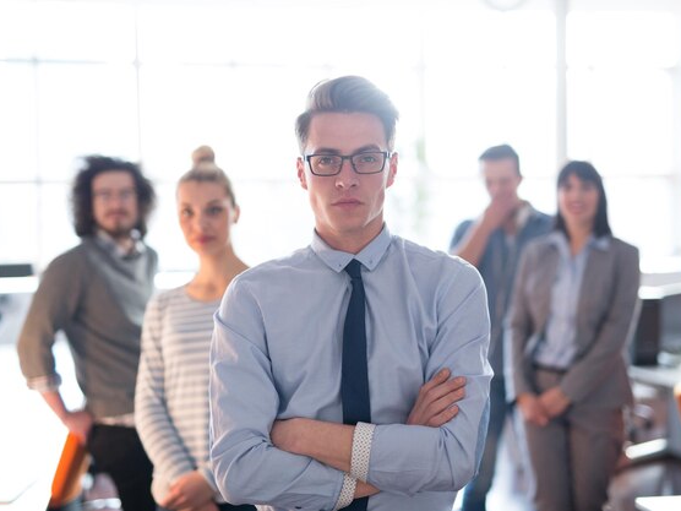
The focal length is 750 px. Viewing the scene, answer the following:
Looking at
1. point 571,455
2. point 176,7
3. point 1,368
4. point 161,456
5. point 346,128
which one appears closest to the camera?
point 346,128

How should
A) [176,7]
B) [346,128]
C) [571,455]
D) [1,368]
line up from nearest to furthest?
[346,128], [571,455], [1,368], [176,7]

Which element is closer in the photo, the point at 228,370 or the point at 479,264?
the point at 228,370

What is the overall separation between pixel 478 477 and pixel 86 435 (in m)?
1.79

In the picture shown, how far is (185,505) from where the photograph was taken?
2079 mm

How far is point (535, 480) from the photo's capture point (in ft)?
10.3

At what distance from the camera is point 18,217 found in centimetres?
844

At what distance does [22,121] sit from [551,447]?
7.13 m

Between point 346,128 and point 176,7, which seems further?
point 176,7

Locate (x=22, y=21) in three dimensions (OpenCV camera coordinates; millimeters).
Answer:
(-3422, -2519, 8087)

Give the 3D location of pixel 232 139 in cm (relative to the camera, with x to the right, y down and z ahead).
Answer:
(-122, -131, 848)

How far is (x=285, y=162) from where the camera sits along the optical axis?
341 inches

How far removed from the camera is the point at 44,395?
2.63 metres

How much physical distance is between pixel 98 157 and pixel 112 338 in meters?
0.70

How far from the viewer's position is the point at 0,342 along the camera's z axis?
7796 mm

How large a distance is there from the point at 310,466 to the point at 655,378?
3385mm

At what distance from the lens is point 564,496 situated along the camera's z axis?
3.10 meters

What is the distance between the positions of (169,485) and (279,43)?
288 inches

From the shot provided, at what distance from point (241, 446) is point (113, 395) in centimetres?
127

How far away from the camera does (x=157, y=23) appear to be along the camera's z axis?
27.6 feet

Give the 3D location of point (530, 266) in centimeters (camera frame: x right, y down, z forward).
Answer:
(83, 5, 331)

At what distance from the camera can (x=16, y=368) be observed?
465 centimetres

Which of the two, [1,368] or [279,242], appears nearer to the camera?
[1,368]
